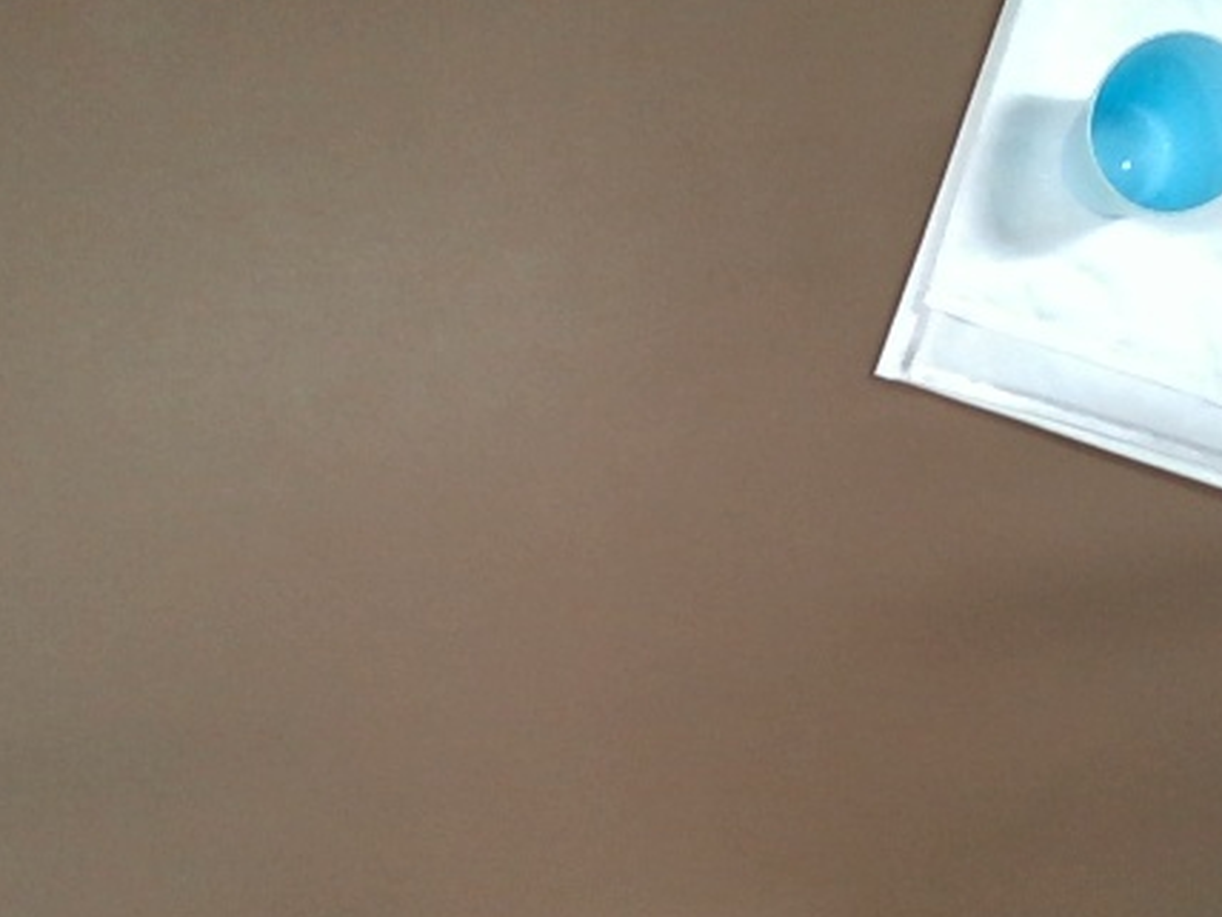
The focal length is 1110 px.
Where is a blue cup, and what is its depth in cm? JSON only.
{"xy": [1172, 129], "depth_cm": 52.3}
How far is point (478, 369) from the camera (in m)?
0.586
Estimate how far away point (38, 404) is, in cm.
59.4
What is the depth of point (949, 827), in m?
0.629
